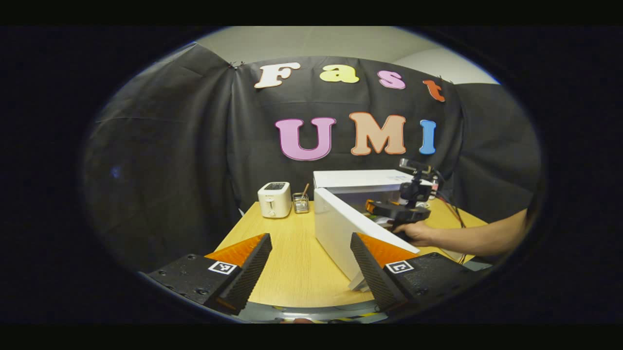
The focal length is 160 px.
Please tell me the depth of the white toaster located at (274, 199) as seen from the camera. I need it in millimeters.
635
Please tell me the depth of the point at (370, 130) as seen from the camera. I need it in millimeters.
771
Please tell me the depth of the wooden table located at (292, 262) as seen from the camera. I need it in millimeters.
402
Please tell me the depth of the point at (328, 96) as seen from the camera. I need it in millimeters.
710
Please tell me the depth of the point at (251, 98) as seen from the camera. I need it in millimeters.
695
